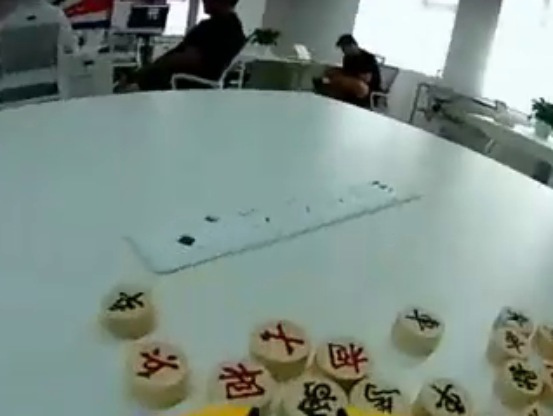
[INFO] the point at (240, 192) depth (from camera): 12.5 inches
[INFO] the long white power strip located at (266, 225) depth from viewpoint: 10.7 inches
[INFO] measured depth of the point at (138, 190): 11.6 inches
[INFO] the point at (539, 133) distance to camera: 93.4 inches
